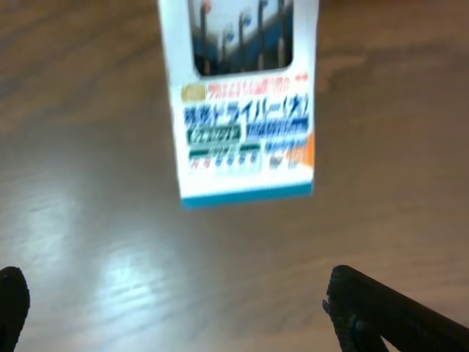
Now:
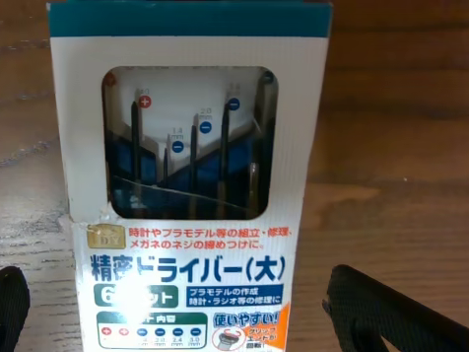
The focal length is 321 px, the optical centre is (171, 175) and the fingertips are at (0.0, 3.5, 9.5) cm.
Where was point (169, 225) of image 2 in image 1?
[232, 80]
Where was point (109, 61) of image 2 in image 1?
out of view
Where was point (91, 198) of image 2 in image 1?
[182, 68]
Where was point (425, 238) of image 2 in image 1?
[403, 89]
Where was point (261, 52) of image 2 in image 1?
out of view
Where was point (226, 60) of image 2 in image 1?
out of view
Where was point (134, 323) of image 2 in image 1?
[213, 157]
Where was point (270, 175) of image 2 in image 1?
[293, 37]
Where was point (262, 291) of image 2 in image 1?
[294, 122]
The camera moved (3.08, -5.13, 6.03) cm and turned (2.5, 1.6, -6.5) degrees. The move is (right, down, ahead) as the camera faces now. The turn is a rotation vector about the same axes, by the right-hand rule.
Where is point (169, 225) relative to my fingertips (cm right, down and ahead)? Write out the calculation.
In image 1: (232, 80)
Lens distortion: small
With the camera's turn undone = (232, 80) rotated by (-2.5, -1.6, 6.5) degrees = (232, 102)
Disparity in y = 102 - 225 = -123 px
Pixels from centre = 102 - 175 = -73 px
Depth = (focal length * move down - pixels from centre * move ahead) / disparity = (321 * (-5.13) - (-73) * 6.03) / (-123) = (-1646.73 - (-440.19)) / (-123) = -1206.54 / (-123) = 9.8 cm
Right of the camera = (x - centre x) * depth / focal length = (169 - 171) * 9.8 / 321 = -0.1 cm
Down from the camera = (y - centre y) * depth / focal length = (225 - 175) * 9.8 / 321 = 1.5 cm
From the fingertips = (right, down, depth) - fingertips = (-0.1, 1.5, 9.8) - (0.0, 3.5, 9.5) = (-0.1, -2.0, 0.3) cm
Would closing now pinch that exact spot? maybe
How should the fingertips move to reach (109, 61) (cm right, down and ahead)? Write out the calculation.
In image 1: out of view, so can't triangulate
Depth: about 8.5 cm
Right of the camera = (x - centre x) * depth / focal length = (109 - 171) * 8.5 / 321 = -1.6 cm
Down from the camera = (y - centre y) * depth / focal length = (61 - 175) * 8.5 / 321 = -3.0 cm
From the fingertips = (right, down, depth) - fingertips = (-1.6, -3.0, 8.5) - (0.0, 3.5, 9.5) = (-1.6, -6.5, -1.0) cm
Would closing now pinch that exact spot? no
